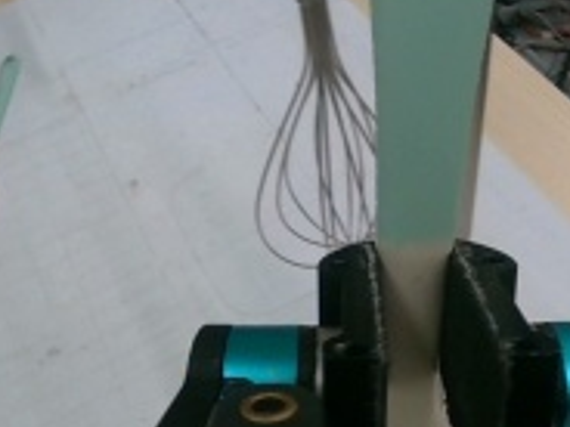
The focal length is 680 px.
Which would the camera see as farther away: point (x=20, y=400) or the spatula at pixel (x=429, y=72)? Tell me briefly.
Point (x=20, y=400).
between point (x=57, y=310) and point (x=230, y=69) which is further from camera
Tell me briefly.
That would be point (x=230, y=69).
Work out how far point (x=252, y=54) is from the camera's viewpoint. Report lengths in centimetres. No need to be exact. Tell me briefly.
Roughly 61 cm from the viewpoint.
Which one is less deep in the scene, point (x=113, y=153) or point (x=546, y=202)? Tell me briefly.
Point (x=546, y=202) is the nearer one.
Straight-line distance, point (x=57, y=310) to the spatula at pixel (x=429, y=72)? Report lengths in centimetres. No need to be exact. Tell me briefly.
I get 43 cm.
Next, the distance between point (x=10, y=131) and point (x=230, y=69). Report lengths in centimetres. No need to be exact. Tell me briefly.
My estimate is 19 cm.
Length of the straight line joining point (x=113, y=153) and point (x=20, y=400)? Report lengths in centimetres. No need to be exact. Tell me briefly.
Just about 21 cm.
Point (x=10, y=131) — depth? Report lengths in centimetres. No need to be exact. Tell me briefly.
Roughly 59 cm from the viewpoint.
